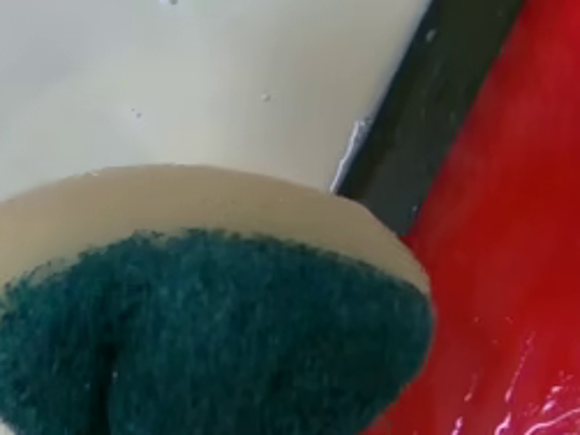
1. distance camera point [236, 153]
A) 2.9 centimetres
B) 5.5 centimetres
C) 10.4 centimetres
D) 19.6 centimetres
D
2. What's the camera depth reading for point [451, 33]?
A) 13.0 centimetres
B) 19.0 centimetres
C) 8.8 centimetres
B
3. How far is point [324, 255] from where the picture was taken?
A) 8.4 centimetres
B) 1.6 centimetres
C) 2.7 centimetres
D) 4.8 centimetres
A
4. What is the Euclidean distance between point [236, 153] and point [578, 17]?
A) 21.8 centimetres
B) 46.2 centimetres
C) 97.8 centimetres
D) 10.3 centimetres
D
